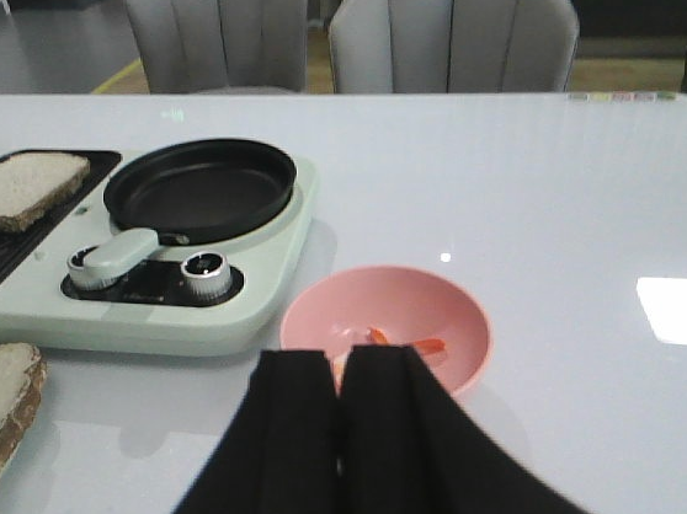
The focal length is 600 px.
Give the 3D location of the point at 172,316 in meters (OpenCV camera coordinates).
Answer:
(-0.114, 0.040, 0.405)

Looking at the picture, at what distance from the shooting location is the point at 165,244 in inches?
18.53

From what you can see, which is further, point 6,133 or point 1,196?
point 6,133

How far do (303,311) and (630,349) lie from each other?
23.6 centimetres

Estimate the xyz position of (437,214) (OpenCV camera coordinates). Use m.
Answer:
(0.093, -0.042, 0.602)

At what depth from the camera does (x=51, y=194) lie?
528 mm

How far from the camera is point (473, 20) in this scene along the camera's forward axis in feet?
4.031

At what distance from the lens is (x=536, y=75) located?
3.844 ft

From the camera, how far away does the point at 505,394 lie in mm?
416

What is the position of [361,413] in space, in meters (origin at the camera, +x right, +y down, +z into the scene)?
(0.003, 0.024, 0.095)

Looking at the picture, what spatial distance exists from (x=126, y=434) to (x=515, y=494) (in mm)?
377

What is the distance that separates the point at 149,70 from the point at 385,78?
29.53 inches

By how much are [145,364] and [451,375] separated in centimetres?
22.3

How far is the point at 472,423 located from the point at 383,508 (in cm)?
1.8

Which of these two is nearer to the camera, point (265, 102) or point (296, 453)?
point (296, 453)

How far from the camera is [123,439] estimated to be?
399mm

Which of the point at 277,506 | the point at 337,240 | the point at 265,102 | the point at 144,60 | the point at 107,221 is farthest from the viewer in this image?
the point at 144,60

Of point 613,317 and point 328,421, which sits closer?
point 328,421

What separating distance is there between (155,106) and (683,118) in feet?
2.313

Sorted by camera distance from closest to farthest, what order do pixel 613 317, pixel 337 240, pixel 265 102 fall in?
pixel 613 317, pixel 337 240, pixel 265 102

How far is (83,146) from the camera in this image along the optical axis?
76.6 centimetres

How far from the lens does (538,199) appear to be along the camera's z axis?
2.020 feet

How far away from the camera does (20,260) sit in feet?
1.541
